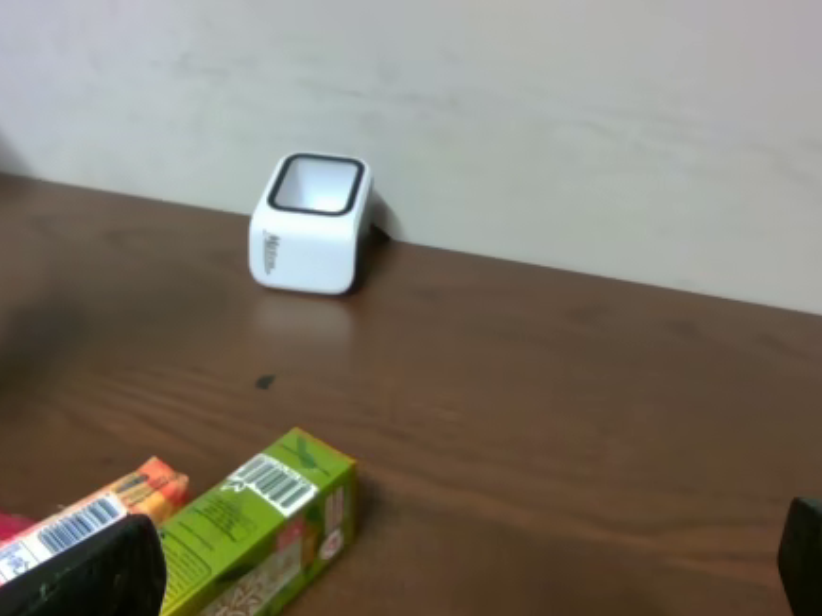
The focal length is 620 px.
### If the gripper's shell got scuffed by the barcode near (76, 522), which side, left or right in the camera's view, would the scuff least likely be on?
Right.

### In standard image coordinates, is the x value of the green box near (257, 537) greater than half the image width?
No.

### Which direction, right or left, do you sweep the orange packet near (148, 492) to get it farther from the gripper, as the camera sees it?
Left.

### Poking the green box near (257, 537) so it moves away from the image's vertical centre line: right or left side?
Right.

